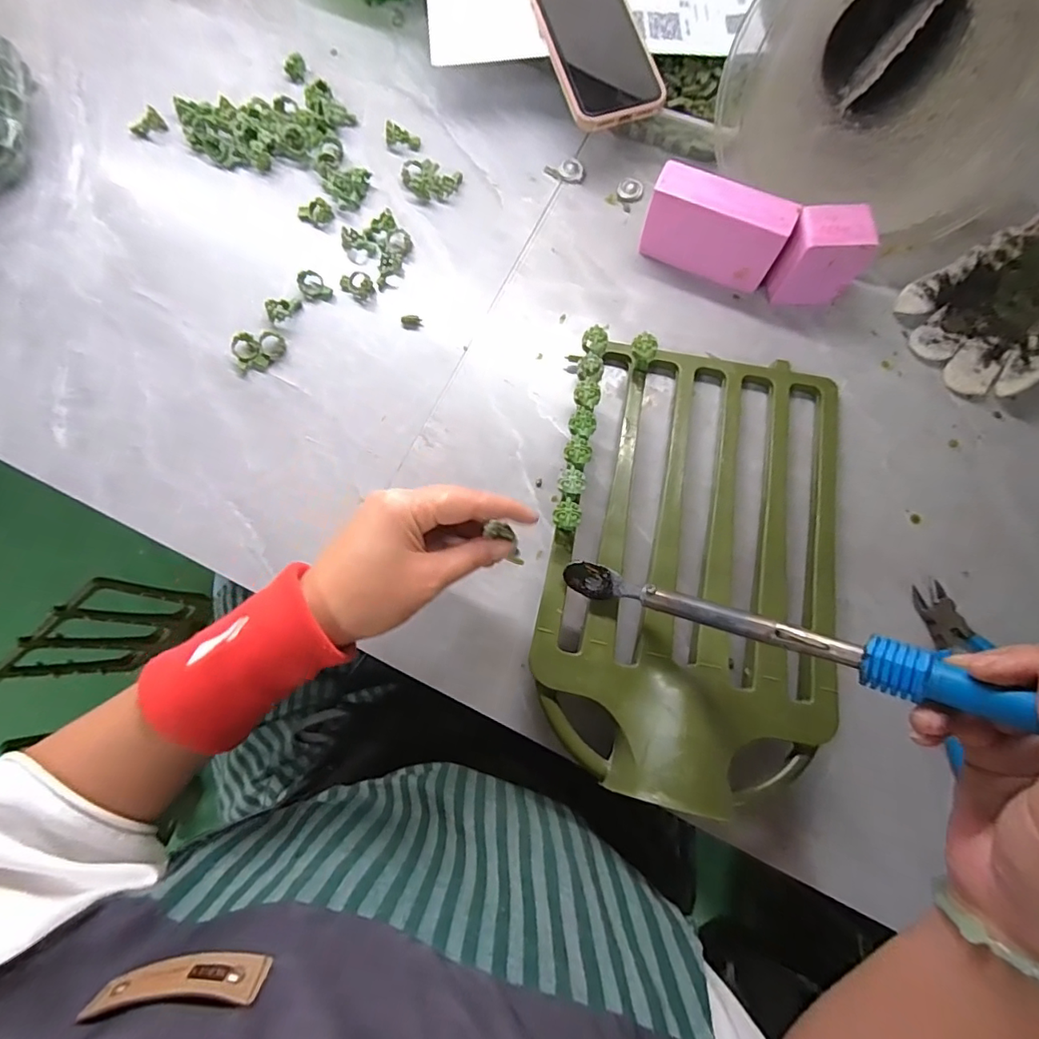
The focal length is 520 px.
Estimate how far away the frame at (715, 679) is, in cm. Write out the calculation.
Edges: (687, 355), (687, 815)
True size ≈ 32.8 cm
Size in pixels = 815 − 355 = 460 px
Distance from the camera = focal length × true size ÷ size in pixels = 520 × 32.8 ÷ 460 = 37.1 cm
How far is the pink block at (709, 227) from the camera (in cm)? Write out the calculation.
Edges: (649, 203), (781, 250)
True size ≈ 11.6 cm
Size in pixels = √((781 − 649)² + (250 − 203)²) = 140 px
Distance from the camera = focal length × true size ÷ size in pixels = 520 × 11.6 ÷ 140 = 43.1 cm
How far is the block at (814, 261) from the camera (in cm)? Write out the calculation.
Edges: (853, 204), (798, 306)
True size ≈ 9.4 cm
Size in pixels = √((853 − 798)² + (306 − 204)²) = 116 px
Distance from the camera = focal length × true size ÷ size in pixels = 520 × 9.4 ÷ 116 = 42.1 cm
